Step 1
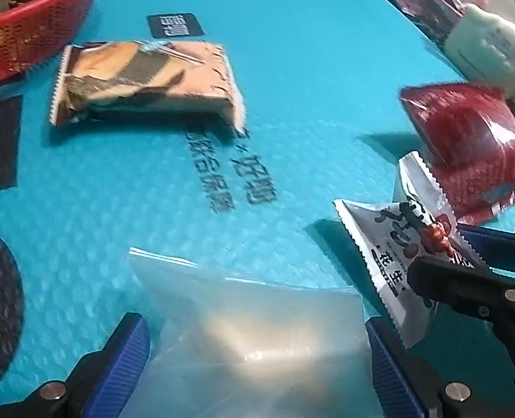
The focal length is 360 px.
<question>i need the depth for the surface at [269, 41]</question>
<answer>~24.8 centimeters</answer>
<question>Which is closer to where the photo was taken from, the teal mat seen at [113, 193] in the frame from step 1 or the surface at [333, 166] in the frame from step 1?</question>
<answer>the teal mat seen at [113, 193] in the frame from step 1</answer>
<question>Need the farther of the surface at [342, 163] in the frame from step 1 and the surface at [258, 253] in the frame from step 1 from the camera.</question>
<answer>the surface at [342, 163] in the frame from step 1</answer>
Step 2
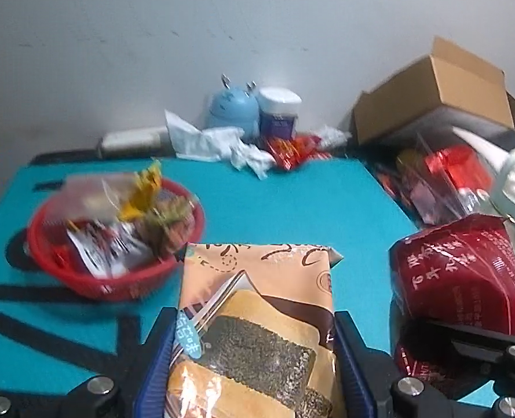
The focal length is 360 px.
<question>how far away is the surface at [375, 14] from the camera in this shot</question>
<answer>~58.6 centimeters</answer>
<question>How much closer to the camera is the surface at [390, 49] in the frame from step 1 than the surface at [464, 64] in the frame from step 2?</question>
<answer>22.3 centimeters</answer>
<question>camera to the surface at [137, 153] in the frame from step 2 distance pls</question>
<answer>~55.4 centimeters</answer>
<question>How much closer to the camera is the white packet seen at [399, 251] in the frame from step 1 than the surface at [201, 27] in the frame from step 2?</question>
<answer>38.4 centimeters</answer>
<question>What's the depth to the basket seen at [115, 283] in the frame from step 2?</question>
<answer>~26.5 centimeters</answer>
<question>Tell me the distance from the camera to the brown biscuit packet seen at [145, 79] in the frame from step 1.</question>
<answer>~16.7 centimeters</answer>
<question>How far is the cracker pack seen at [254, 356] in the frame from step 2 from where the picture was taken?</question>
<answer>~9.9 centimeters</answer>
